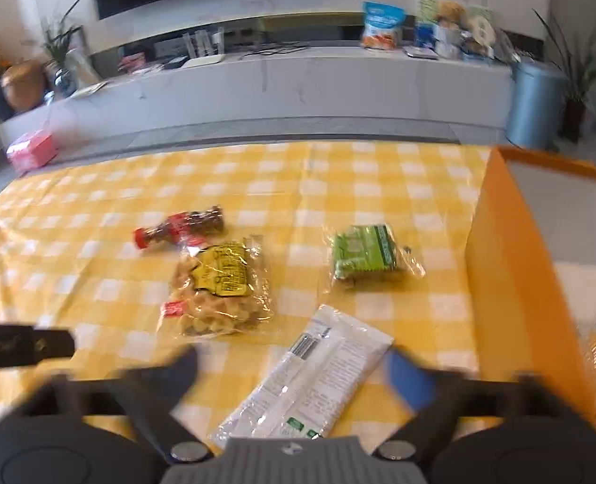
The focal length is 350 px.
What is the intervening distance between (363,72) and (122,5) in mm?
1305

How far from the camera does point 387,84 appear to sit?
1441mm

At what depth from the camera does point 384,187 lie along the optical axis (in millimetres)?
400

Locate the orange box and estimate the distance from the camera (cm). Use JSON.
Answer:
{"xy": [516, 258], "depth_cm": 19.0}

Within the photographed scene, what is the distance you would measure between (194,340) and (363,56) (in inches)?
58.18

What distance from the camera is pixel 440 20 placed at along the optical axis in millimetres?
1345

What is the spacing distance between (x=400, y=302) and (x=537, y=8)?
1.96 m

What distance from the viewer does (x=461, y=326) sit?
0.25 metres

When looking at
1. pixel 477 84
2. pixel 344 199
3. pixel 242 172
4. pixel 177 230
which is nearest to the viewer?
pixel 177 230

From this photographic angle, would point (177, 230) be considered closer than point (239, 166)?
Yes

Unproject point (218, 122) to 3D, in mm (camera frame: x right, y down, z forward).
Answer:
(-392, -595, 1653)

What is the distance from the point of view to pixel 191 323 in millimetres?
262

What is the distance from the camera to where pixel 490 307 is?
22.3cm

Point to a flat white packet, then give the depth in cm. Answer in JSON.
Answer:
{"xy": [313, 376], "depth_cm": 22.2}

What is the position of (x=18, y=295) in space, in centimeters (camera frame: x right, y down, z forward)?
(-32.7, 5.7, 31.4)

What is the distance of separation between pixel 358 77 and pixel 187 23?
0.95 metres

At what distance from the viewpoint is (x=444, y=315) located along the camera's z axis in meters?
0.26

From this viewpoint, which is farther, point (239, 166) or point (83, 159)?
point (83, 159)

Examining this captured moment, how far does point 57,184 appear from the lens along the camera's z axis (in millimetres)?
508
